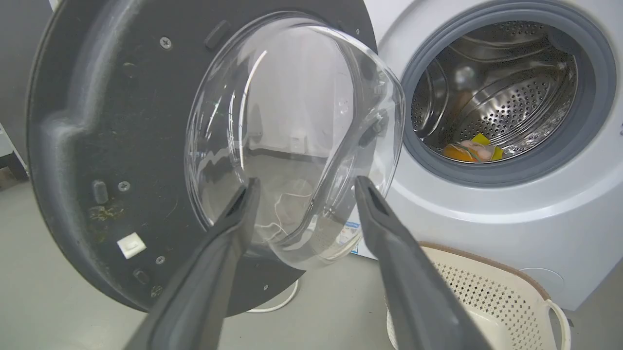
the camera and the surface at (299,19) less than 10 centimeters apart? no
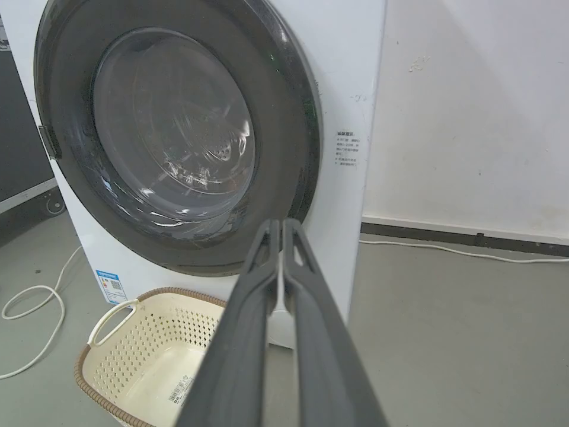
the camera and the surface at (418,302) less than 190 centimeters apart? yes
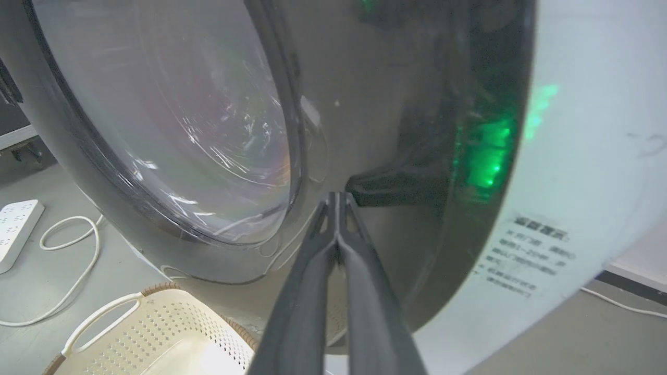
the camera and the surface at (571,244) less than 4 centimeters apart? no
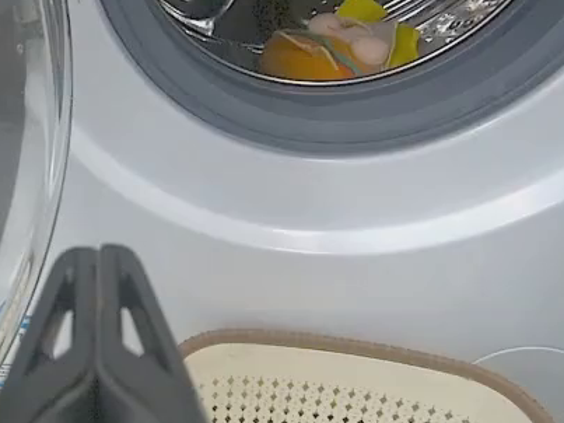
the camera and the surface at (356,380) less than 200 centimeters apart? yes
